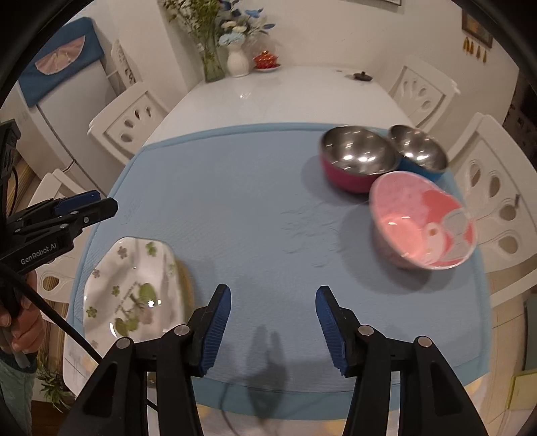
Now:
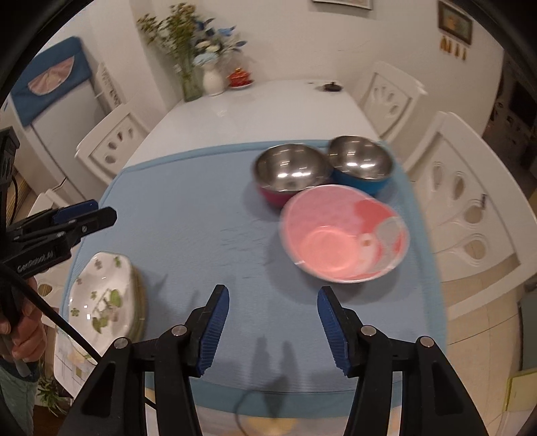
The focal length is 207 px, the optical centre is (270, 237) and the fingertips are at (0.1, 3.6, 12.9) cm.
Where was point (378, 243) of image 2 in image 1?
[445, 232]
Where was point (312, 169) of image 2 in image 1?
[377, 155]
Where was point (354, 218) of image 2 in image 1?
[420, 207]
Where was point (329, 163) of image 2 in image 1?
[396, 150]
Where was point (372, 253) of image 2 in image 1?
[442, 241]
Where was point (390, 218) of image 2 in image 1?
[458, 209]
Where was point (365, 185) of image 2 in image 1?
[427, 175]
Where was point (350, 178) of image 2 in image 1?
[416, 167]
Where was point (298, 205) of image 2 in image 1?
[379, 189]
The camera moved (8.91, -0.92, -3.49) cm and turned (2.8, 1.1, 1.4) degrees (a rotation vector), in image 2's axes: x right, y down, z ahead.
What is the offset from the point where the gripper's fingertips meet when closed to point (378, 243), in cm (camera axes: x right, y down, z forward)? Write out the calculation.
Same point in image 1: (445, 232)
Lens distortion: too large to triangulate
Estimated depth ≈ 23.9 cm
Right of the camera ≈ 13.8 cm
Down from the camera ≈ 0.6 cm
Offset = (right, down, depth) - fingertips = (13.8, 0.6, 23.9) - (0.1, 3.6, 12.9) = (13.7, -3.0, 11.0) cm
Would the fingertips close on that exact spot? no
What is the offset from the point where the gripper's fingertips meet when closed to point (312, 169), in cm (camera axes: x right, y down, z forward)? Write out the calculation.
Same point in image 1: (377, 155)
Lens distortion: too large to triangulate
Estimated depth ≈ 31.5 cm
Right of the camera ≈ 6.8 cm
Down from the camera ≈ -11.0 cm
Offset = (right, down, depth) - fingertips = (6.8, -11.0, 31.5) - (0.1, 3.6, 12.9) = (6.7, -14.6, 18.6) cm
Would the fingertips close on that exact spot? no
